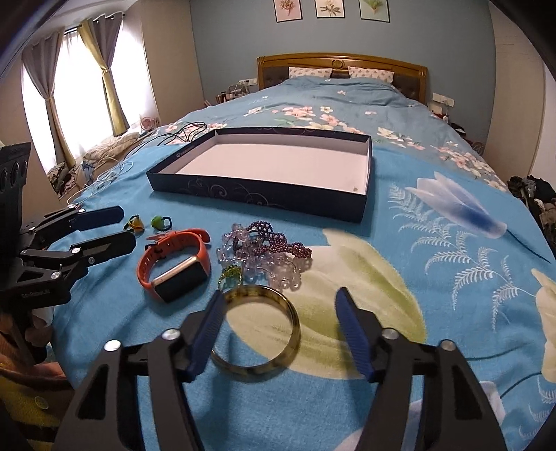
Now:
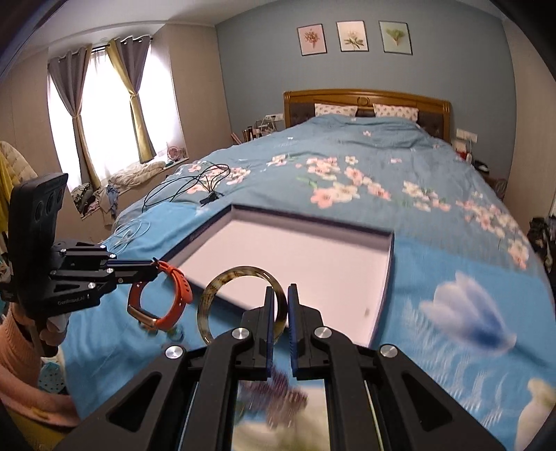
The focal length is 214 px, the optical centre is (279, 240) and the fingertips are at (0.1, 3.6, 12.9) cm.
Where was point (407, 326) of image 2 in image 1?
[396, 201]
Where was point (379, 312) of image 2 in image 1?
[367, 188]
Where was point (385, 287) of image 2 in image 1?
[368, 173]
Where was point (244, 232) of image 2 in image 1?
[229, 150]
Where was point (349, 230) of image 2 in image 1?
[330, 137]
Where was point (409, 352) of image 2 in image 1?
[405, 219]
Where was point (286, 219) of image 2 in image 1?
[269, 135]
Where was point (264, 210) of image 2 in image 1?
[248, 129]
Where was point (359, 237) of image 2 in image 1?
[339, 143]
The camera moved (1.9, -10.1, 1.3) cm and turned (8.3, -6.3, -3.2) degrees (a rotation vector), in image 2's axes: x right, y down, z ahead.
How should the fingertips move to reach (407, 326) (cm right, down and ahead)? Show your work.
Match in image 1: (396, 201)
Lens distortion: too large to triangulate
Depth: about 19.0 cm
Right of the camera: about 14.0 cm
Down from the camera: about 9.5 cm
From the fingertips = (right, down, depth) - fingertips = (14.0, 9.5, 19.0) - (0.1, 3.6, 12.9) = (13.9, 5.9, 6.1) cm
Would the fingertips close on that exact spot? no
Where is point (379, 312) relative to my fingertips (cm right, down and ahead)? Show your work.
Match in image 1: (367, 188)
Lens distortion: too large to triangulate
Depth: about 18.8 cm
Right of the camera: about 10.0 cm
Down from the camera: about 7.2 cm
From the fingertips = (right, down, depth) - fingertips = (10.0, 7.2, 18.8) - (0.1, 3.6, 12.9) = (9.9, 3.6, 5.9) cm
Would the fingertips close on that exact spot? no
